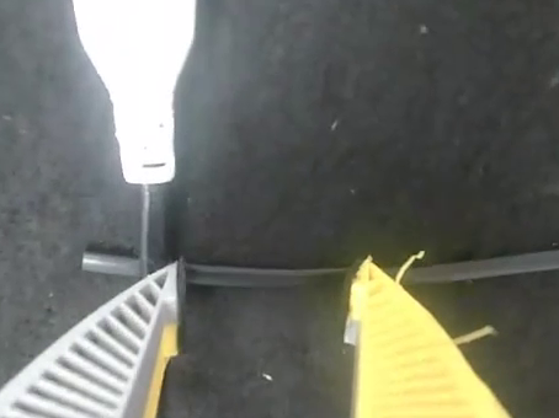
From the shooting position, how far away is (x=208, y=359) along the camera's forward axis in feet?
0.424

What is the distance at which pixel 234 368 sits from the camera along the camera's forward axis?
131 mm

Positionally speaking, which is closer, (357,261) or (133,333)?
(133,333)

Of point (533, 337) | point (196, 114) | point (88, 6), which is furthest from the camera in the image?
point (533, 337)

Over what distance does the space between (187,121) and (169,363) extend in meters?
0.055

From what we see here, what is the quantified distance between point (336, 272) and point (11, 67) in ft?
0.259

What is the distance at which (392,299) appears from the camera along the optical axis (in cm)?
10.7

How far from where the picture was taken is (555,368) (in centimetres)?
13.9

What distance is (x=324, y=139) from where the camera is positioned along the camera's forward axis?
0.378 feet

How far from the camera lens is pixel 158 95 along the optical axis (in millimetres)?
98

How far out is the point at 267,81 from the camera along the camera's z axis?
0.110m

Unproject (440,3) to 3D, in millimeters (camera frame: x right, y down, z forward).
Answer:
(31, -39, 110)

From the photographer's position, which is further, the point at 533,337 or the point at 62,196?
the point at 533,337

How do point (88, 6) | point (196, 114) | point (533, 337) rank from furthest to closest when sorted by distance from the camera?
point (533, 337)
point (196, 114)
point (88, 6)

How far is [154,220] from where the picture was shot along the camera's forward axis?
0.385 feet

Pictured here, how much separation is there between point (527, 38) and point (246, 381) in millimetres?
95

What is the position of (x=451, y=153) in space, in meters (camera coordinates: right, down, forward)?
(0.036, -0.012, 0.119)

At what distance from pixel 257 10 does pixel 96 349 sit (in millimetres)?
68

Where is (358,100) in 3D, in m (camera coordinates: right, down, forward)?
(0.016, -0.022, 0.113)

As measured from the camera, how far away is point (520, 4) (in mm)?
111

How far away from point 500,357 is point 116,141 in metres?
0.101

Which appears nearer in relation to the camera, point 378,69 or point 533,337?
point 378,69

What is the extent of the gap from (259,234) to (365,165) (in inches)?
1.05
